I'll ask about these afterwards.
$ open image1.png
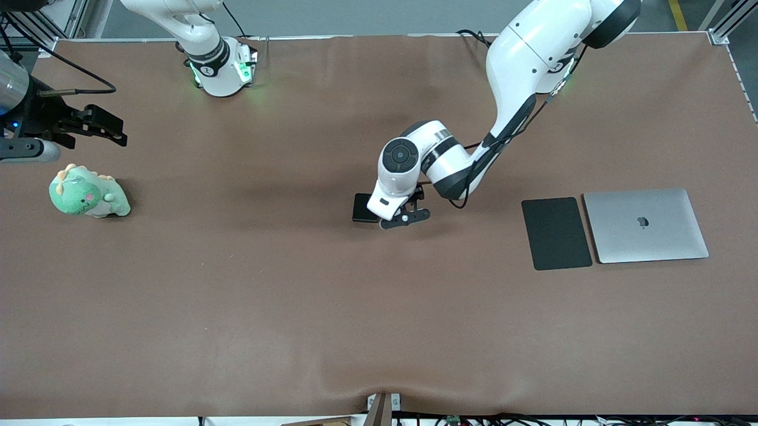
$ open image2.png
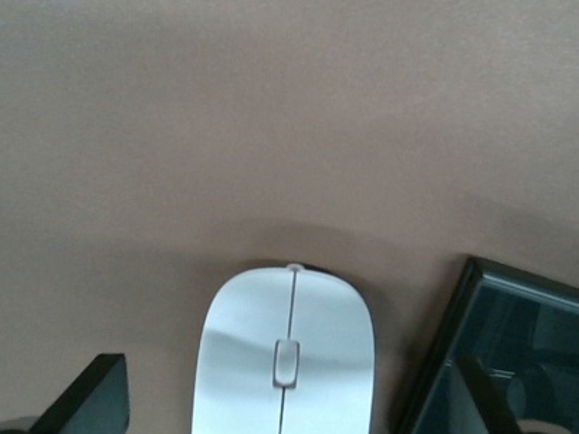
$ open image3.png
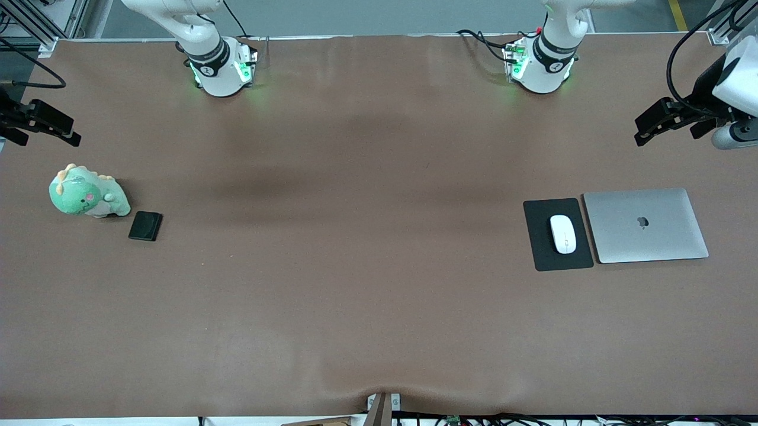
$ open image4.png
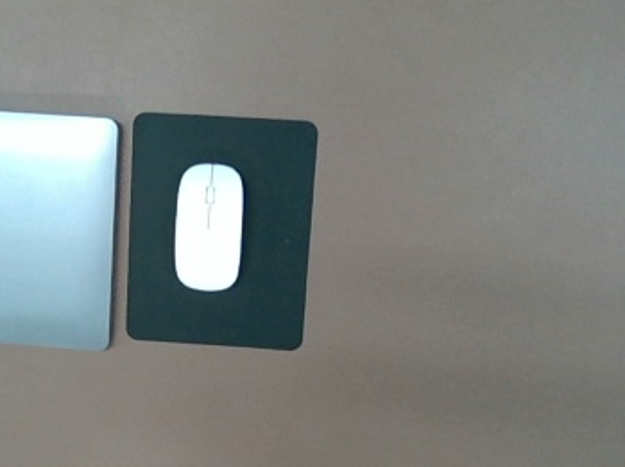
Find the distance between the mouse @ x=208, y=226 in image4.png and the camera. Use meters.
The mouse @ x=208, y=226 in image4.png sits about 0.617 m away.

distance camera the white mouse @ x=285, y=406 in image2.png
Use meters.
0.170 m or so.

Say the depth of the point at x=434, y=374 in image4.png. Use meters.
0.653 m or so.

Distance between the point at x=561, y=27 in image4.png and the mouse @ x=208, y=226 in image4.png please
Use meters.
~0.348 m

